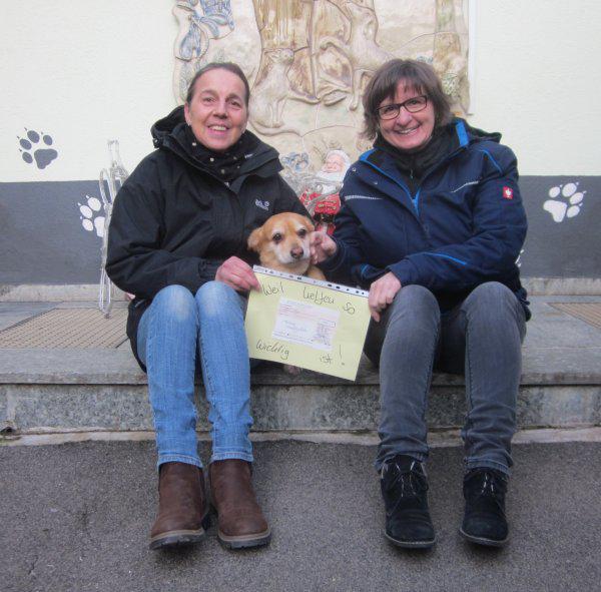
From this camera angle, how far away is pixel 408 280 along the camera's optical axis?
71.9 inches

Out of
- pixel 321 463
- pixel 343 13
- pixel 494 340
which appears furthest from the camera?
pixel 343 13

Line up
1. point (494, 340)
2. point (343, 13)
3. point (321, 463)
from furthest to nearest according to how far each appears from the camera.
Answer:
1. point (343, 13)
2. point (321, 463)
3. point (494, 340)

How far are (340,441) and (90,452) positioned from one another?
0.99 metres

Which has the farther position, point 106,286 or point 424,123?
point 106,286

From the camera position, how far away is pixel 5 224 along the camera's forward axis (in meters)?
4.07

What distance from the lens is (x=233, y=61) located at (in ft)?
12.2

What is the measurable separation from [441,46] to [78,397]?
10.5 feet

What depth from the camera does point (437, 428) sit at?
2.21 m

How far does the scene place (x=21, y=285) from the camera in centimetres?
414

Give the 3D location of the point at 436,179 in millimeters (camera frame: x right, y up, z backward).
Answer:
(510, 436, -1999)

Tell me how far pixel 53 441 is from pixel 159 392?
840mm

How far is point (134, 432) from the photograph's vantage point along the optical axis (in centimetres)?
224

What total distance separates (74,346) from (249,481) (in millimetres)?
1521

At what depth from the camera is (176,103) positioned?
3.80 metres

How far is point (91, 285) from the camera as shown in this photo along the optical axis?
4121 millimetres

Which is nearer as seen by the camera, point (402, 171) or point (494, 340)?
point (494, 340)

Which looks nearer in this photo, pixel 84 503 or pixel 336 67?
pixel 84 503

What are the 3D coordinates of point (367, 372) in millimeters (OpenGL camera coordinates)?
(278, -318, -2223)

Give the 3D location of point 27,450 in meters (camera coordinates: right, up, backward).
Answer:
(-1.09, -0.61, -2.12)

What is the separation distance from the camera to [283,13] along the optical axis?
3.64 m

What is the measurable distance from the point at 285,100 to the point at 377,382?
2.40 meters

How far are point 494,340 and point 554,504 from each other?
0.60 metres
